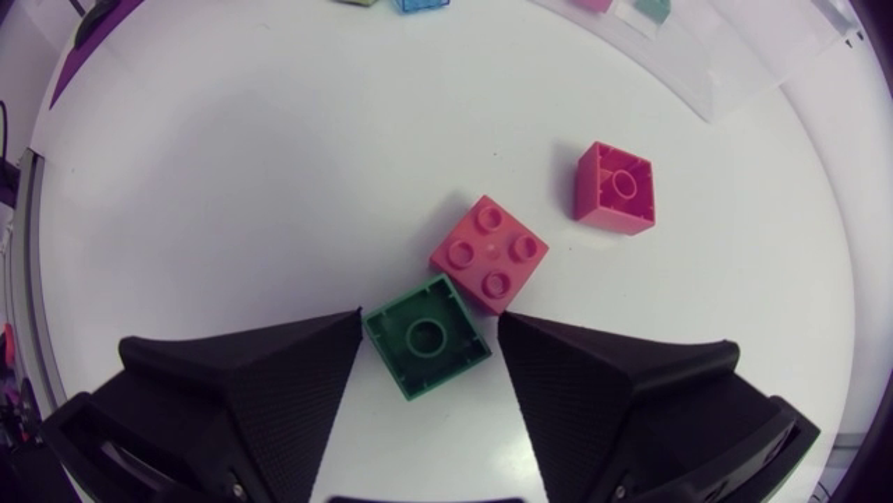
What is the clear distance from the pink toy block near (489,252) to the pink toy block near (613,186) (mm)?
25
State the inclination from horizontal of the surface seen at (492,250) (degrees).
0
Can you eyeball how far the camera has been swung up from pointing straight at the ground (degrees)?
13
